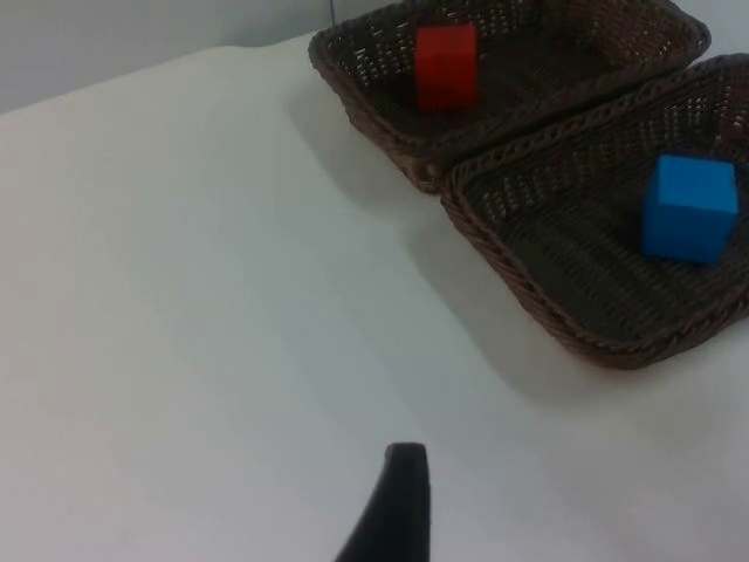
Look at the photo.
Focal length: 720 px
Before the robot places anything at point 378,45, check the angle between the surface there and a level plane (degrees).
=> 71
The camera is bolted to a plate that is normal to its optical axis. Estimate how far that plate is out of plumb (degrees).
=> 49
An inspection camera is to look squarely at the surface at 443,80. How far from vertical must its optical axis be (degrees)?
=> 87
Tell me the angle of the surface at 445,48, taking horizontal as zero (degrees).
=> 1
